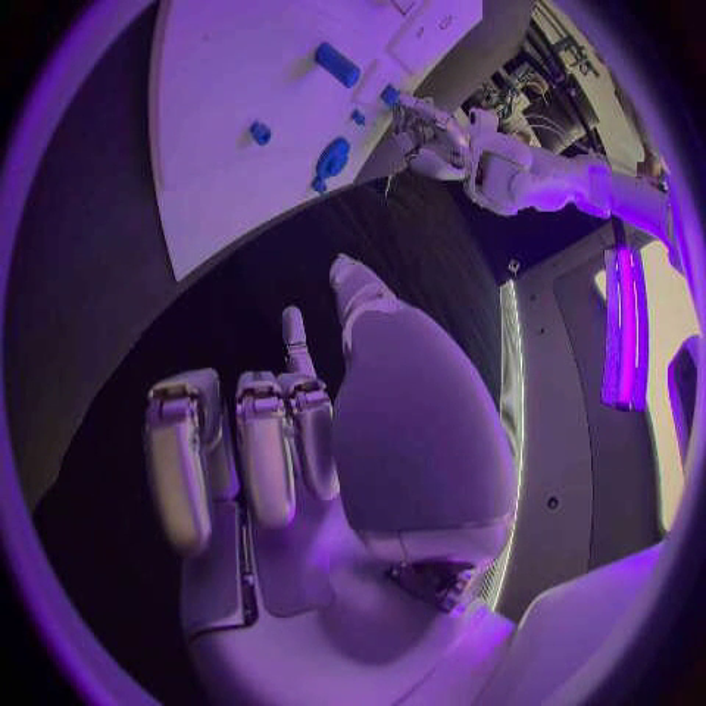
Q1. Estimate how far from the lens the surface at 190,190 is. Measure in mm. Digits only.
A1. 109

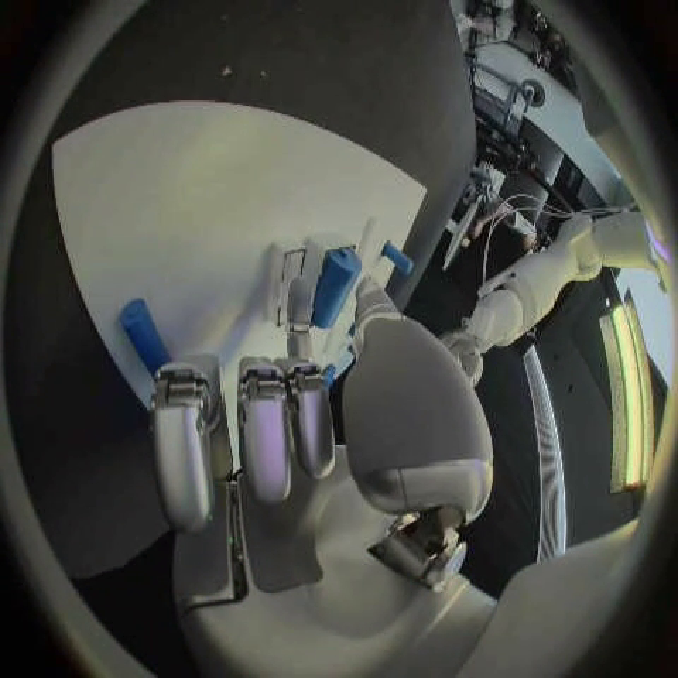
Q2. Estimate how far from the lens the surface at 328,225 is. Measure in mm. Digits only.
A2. 142

